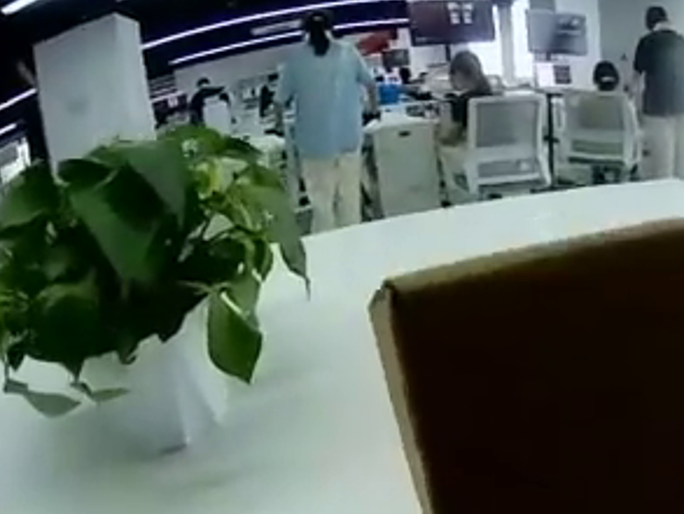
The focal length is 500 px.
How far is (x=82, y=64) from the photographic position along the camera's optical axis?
4547 millimetres

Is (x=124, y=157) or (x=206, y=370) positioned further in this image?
(x=206, y=370)

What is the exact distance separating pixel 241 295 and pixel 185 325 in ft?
0.197

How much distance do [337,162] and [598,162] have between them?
173.2cm

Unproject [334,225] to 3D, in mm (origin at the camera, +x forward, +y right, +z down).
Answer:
(2877, -43, -183)

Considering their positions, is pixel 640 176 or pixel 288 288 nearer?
pixel 288 288

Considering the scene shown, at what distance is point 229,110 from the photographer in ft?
16.843

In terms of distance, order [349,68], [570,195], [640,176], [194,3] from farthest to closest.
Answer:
[194,3], [640,176], [349,68], [570,195]

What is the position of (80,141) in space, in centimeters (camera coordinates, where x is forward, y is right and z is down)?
(474.8, -288.4, -133.9)

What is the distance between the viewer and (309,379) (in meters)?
0.515

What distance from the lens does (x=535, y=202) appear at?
97.6cm

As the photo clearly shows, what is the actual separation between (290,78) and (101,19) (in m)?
3.473

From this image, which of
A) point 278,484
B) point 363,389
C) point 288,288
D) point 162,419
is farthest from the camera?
point 288,288

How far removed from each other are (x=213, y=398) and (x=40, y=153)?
5564 mm

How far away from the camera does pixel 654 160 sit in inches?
116.46

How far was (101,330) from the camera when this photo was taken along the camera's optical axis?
1.103 ft

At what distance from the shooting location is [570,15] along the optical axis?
3097 millimetres

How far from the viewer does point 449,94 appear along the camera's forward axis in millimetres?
2814

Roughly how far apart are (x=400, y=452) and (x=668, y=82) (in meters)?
3.417

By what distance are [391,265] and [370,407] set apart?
0.353 metres

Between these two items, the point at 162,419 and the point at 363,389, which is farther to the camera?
the point at 363,389

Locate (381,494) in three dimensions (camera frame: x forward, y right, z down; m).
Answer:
(0.343, 0.026, 0.179)

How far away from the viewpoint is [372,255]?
82.8cm
